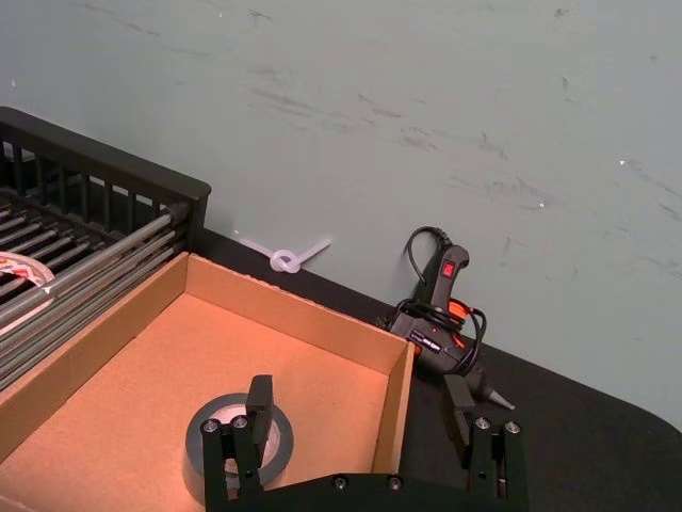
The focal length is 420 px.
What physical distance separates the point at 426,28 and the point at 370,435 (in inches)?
11.90

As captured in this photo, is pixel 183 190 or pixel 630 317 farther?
pixel 630 317

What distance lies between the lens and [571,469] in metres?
0.314

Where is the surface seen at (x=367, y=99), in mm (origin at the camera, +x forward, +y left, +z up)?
(350, -20, 136)

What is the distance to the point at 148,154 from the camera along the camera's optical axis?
0.441 meters

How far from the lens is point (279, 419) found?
9.79 inches

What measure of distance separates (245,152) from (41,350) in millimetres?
247

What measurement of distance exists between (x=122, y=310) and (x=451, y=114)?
284 millimetres

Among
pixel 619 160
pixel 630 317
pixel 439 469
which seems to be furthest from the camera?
pixel 630 317

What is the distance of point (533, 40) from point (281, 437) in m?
0.318

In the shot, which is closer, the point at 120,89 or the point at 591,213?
the point at 591,213

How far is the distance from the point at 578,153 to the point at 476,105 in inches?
3.39

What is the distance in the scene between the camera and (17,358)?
8.43 inches

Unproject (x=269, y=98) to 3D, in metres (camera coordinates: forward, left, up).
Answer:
(0.375, 0.067, 0.147)

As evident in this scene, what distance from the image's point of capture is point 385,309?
1.382 ft

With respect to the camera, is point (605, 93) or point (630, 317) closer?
point (605, 93)

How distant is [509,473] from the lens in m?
0.141

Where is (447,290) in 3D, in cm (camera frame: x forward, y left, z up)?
(35.3, -8.7, -2.4)

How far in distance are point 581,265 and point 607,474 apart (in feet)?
0.542

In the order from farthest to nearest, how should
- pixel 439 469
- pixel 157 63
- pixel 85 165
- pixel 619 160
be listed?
1. pixel 157 63
2. pixel 85 165
3. pixel 619 160
4. pixel 439 469

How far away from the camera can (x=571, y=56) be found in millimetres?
297

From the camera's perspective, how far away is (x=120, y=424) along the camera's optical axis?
0.814ft

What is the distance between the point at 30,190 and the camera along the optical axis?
392mm
